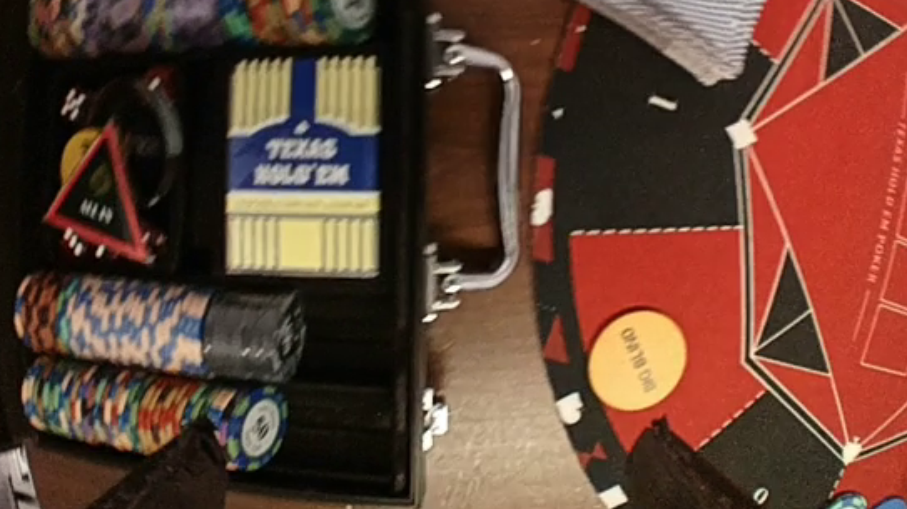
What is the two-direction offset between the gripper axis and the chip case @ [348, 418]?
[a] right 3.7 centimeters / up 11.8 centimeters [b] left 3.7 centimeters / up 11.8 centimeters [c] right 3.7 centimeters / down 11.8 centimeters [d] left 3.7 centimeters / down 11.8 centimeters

d

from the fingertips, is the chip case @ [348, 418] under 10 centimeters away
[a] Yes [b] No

b

